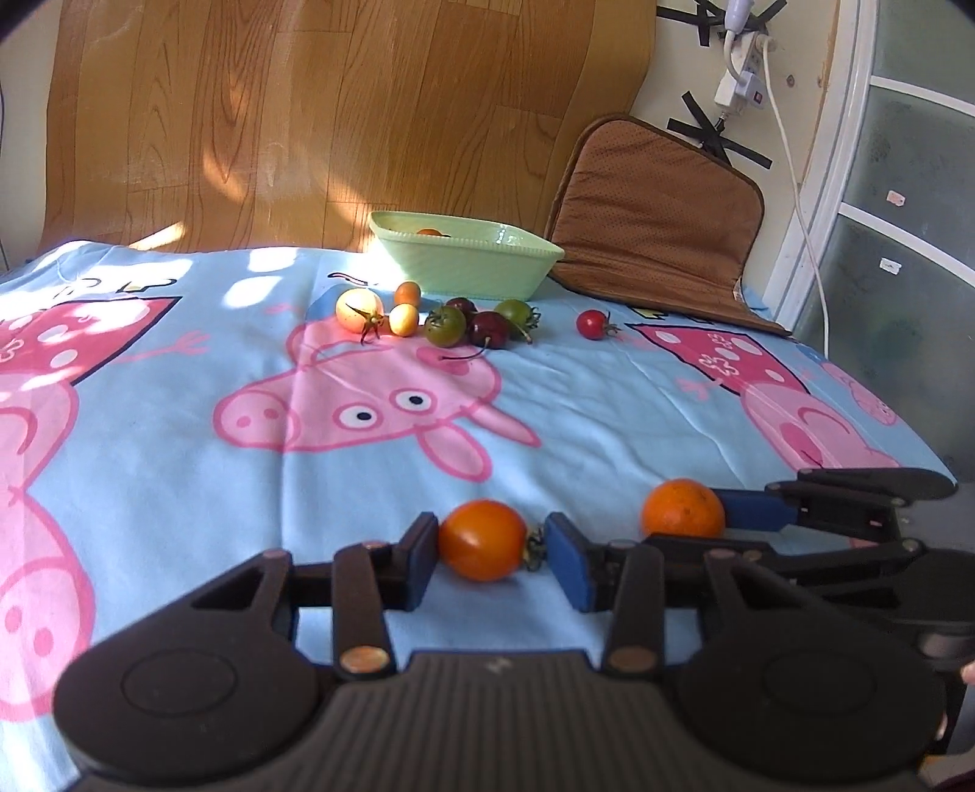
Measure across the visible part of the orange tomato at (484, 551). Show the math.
True size ≈ 2.9 cm
Edges: (484, 499), (484, 582)
Size in the image = 582 - 499 = 83 px
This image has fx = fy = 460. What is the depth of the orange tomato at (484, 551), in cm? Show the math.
Depth = focal length * true size / size in the image = 460 * 2.9 / 83 = 16.1 cm
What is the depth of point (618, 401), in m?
0.283
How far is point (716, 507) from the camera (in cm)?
17.4
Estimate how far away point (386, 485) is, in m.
0.183
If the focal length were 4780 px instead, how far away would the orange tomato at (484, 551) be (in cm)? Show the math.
Depth = focal length * true size / size in the image = 4780 * 2.9 / 83 = 167.0 cm
